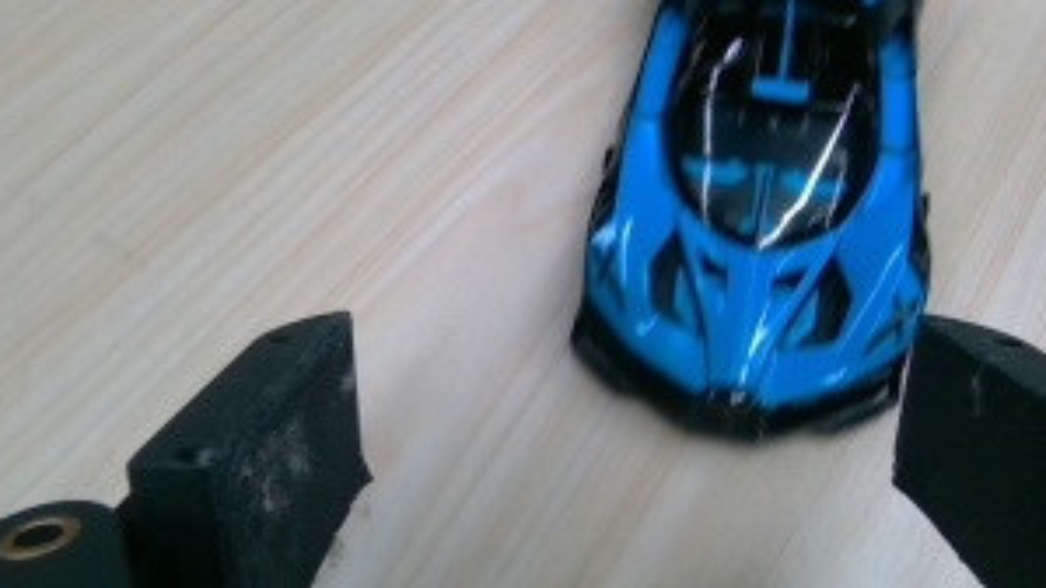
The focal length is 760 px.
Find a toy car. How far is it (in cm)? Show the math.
Position in the image: (757, 253)
Opposite edges: (622, 132), (919, 174)
Apparent size = √((919 − 622)² + (174 − 132)²) = 300 px
True size ≈ 6.2 cm
Depth = focal length × true size / apparent size = 760 × 6.2 / 300 = 15.7 cm
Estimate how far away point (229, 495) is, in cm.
6.6
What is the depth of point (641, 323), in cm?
14.9
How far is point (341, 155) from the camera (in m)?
0.20
